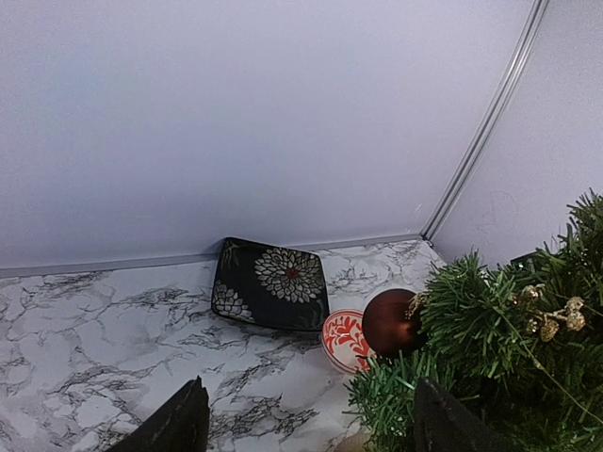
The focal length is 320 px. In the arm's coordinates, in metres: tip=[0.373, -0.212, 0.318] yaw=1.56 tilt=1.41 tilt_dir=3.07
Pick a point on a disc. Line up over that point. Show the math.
Disc: at (344, 336)
Going straight down, the gripper lands: below the image
Offset right in the image ≈ 0.155 m
Offset up in the image ≈ 0.263 m
Image right, in the arm's axes = (cos(yaw), sin(yaw)) = (cos(1.56), sin(1.56)) = (0.011, 1.000)
Image up, in the arm's axes = (-sin(yaw), cos(yaw)) = (-1.000, 0.011)
Move = offset right × image right + offset up × image up = 0.155 × (0.011, 1.000) + 0.263 × (-1.000, 0.011) = (-0.261, 0.158) m
Target = tip + move = (0.373, -0.212) + (-0.261, 0.158) = (0.112, -0.054) m
Length of the move = √((-0.261)² + 0.158²) = 0.305 m
Lined up to begin with (within 0.02 m)? 0.305 ≥ 0.02, so no
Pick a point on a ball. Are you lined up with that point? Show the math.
Ball: at (392, 322)
Going straight down, the gripper lands: below the image
Offset right in the image ≈ 0.067 m
Offset up in the image ≈ 0.077 m
Image right, in the arm's axes = (cos(yaw), sin(yaw)) = (cos(1.56), sin(1.56)) = (0.011, 1.000)
Image up, in the arm's axes = (-sin(yaw), cos(yaw)) = (-1.000, 0.011)
Move = offset right × image right + offset up × image up = 0.067 × (0.011, 1.000) + 0.077 × (-1.000, 0.011) = (-0.076, 0.068) m
Target = tip + move = (0.373, -0.212) + (-0.076, 0.068) = (0.297, -0.144) m
Length of the move = √((-0.076)² + 0.068²) = 0.102 m
Lined up (within 0.02 m)? 0.102 ≥ 0.02, so no
